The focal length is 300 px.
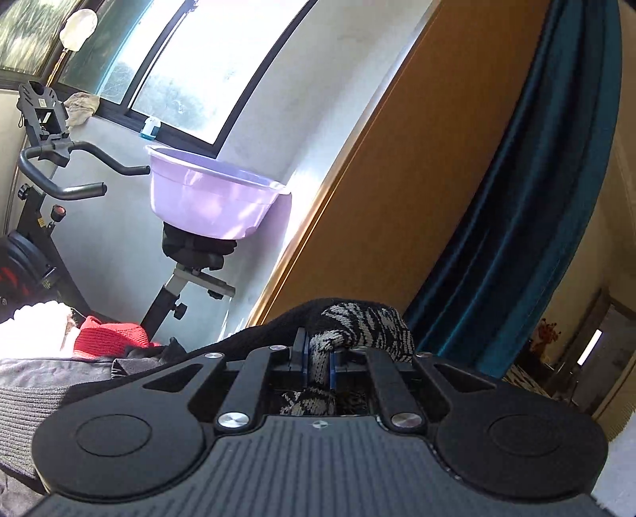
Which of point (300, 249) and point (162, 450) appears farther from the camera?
point (300, 249)

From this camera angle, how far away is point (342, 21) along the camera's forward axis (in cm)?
88.8

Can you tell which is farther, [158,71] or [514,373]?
[514,373]

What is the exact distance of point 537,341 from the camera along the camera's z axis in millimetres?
2005

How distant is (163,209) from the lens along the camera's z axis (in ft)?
2.292

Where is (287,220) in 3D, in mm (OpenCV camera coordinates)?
(-81, -108, 750)

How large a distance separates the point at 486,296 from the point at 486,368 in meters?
0.163

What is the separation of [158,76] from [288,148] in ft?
2.182

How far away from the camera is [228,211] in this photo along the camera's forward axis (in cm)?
70.3

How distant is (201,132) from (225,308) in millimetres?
710

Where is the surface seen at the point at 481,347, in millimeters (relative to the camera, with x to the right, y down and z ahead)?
(366, 191, 579)

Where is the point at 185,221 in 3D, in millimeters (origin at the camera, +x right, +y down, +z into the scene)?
(-350, -108, 708)

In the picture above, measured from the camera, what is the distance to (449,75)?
50.4cm

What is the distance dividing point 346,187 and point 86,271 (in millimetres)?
1133

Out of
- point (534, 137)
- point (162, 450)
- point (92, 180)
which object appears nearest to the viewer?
point (162, 450)

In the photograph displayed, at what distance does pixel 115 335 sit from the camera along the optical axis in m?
0.380

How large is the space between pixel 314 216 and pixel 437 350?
1.388 feet

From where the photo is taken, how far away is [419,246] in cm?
63.5

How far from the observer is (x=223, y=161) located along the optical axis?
3.336ft

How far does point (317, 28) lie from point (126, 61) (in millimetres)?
831

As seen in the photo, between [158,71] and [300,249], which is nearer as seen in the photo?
[300,249]

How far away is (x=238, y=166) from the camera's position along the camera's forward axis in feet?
3.363

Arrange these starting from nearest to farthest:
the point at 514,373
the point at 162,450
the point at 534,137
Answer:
1. the point at 162,450
2. the point at 534,137
3. the point at 514,373
